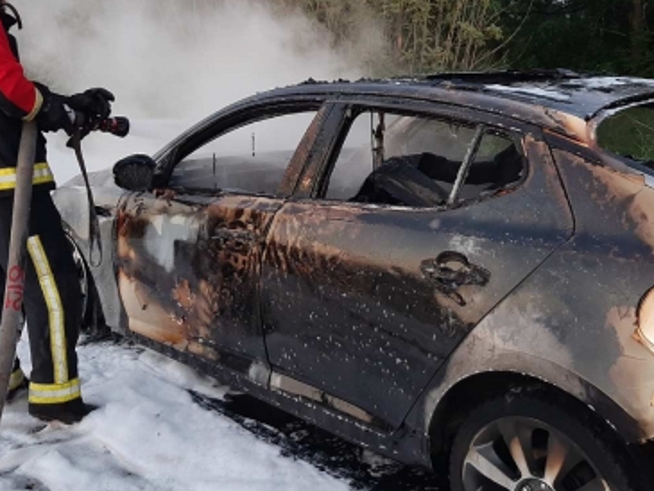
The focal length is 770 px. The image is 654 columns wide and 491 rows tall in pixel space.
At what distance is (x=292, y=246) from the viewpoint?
2.69 m

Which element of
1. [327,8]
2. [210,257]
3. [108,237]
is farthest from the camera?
[327,8]

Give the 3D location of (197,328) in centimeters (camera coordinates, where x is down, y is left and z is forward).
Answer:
(34, 53, 320)

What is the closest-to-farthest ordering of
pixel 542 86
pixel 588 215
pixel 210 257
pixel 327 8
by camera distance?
1. pixel 588 215
2. pixel 542 86
3. pixel 210 257
4. pixel 327 8

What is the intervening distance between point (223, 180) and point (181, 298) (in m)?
0.73

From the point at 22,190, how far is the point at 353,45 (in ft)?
21.3

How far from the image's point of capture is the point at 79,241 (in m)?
3.90

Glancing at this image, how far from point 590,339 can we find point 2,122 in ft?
7.87

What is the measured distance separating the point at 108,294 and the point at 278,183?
1282 mm

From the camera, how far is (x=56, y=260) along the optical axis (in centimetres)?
325

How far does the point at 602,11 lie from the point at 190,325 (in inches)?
484

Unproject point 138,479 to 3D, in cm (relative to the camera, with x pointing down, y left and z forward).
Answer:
(85, 69, 286)

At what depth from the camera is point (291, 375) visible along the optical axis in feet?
9.25

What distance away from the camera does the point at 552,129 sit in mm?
2183

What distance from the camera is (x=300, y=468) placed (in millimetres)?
2889

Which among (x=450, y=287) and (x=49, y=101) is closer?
(x=450, y=287)

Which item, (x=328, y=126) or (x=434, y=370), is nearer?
(x=434, y=370)

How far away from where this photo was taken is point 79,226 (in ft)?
12.8

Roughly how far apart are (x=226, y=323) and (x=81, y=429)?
789 millimetres

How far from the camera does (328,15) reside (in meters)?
9.01

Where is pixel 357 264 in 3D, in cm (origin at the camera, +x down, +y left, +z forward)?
(6, -10, 248)

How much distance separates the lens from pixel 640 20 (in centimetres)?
1344
